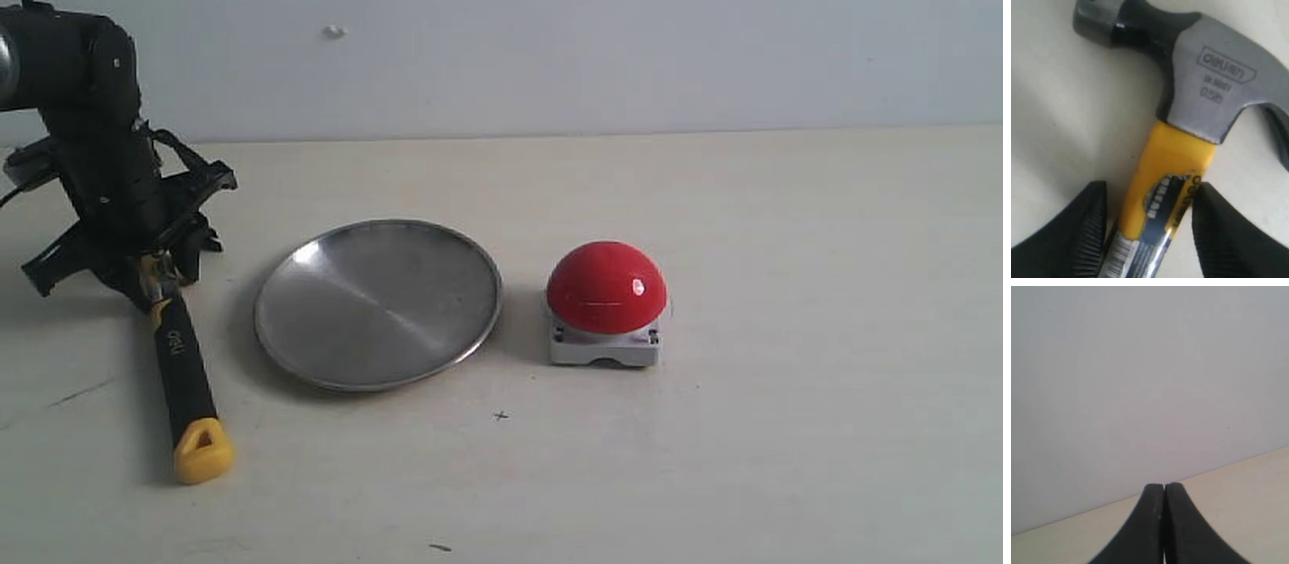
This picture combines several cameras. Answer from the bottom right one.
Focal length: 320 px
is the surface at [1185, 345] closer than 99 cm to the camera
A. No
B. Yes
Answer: B
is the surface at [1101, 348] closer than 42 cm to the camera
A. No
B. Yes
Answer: A
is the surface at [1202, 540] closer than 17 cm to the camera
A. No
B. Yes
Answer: B
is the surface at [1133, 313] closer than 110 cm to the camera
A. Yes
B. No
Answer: A
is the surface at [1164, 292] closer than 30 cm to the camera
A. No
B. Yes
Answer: A
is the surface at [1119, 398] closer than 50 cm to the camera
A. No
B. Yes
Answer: A
